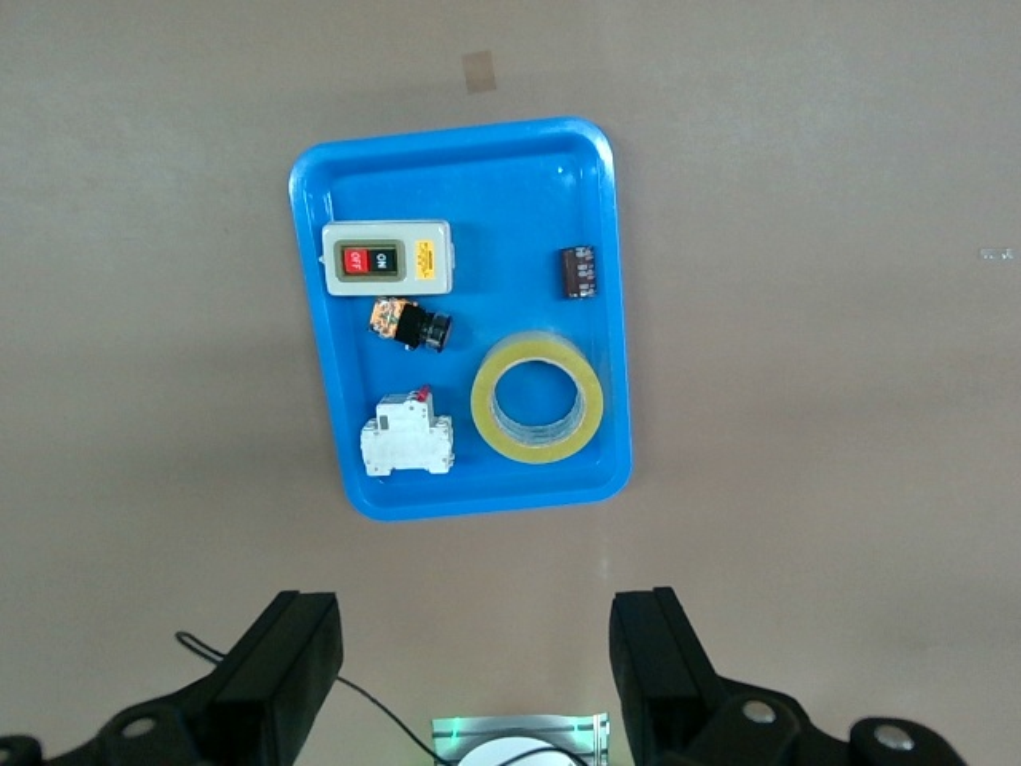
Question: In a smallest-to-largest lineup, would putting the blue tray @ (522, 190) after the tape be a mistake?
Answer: no

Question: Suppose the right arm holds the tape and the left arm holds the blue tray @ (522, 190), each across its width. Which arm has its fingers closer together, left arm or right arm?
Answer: right arm

